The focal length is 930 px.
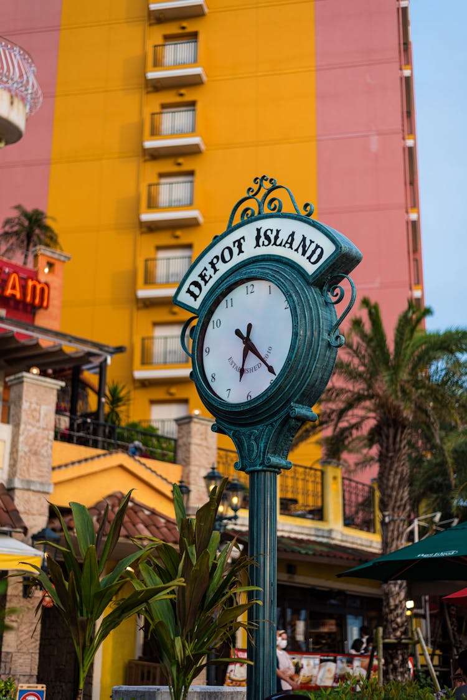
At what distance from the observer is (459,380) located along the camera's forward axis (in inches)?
808

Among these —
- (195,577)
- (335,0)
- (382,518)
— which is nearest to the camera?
(195,577)

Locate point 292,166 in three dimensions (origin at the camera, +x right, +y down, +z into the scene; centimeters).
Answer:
(236, -727, 3700)

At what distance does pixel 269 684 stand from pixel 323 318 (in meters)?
2.67

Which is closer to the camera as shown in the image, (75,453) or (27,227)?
(75,453)

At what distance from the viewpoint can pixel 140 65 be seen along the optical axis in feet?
129

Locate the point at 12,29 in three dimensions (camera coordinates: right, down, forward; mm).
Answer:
(-9660, -14019, 40844)

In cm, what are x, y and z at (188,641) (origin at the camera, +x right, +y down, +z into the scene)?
(-30, 195, 625)

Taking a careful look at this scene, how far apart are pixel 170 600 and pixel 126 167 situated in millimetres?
33281

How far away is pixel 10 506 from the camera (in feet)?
48.5

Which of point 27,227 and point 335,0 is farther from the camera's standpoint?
point 335,0

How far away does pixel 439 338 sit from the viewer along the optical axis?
19.9 meters

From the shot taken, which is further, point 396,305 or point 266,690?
point 396,305

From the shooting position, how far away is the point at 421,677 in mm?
10609

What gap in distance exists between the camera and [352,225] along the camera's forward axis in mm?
35906

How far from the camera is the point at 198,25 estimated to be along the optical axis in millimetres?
39156

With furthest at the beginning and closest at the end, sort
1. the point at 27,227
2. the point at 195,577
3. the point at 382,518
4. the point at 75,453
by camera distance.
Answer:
the point at 27,227, the point at 382,518, the point at 75,453, the point at 195,577

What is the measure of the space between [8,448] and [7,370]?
563 centimetres

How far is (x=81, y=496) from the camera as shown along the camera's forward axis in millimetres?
16969

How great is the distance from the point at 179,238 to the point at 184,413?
23.5 feet

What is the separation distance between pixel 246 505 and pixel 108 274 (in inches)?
704

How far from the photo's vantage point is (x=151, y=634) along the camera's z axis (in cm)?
646

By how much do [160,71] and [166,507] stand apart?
2384 cm
